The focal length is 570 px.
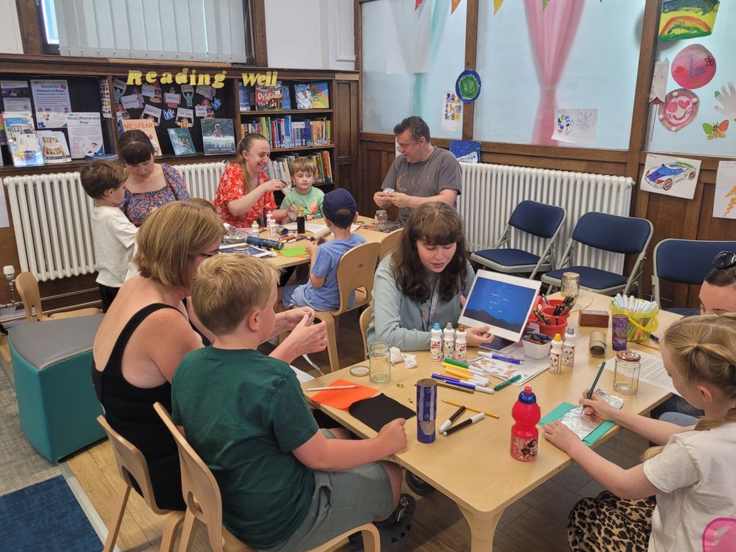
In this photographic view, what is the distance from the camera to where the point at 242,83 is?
522 centimetres

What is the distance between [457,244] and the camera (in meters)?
2.24

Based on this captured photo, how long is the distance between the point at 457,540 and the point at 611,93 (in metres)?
3.45

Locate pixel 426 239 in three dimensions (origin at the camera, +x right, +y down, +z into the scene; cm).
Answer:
(22, -14, 216)

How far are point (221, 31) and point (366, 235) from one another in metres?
2.61

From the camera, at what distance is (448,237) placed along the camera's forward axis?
2151 millimetres

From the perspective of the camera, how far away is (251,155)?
423cm

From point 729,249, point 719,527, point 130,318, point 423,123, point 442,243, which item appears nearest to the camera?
point 719,527

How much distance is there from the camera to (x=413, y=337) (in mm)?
2079

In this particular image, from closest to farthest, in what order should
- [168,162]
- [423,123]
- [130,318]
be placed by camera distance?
[130,318]
[423,123]
[168,162]

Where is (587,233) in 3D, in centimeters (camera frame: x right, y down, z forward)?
(161, -31, 419)

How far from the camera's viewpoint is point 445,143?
5421 mm

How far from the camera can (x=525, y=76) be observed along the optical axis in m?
4.74

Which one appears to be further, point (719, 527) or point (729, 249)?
point (729, 249)

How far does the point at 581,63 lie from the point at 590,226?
4.21ft

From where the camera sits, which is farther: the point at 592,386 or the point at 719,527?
the point at 592,386

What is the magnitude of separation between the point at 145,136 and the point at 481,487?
330 centimetres

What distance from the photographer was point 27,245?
14.3 feet

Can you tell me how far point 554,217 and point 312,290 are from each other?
7.05 feet

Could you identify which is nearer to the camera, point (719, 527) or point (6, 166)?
point (719, 527)

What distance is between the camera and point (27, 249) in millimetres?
4375

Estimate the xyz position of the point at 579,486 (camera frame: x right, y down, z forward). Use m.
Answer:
(0.92, 0.91, 2.49)

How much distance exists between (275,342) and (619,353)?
8.57 feet
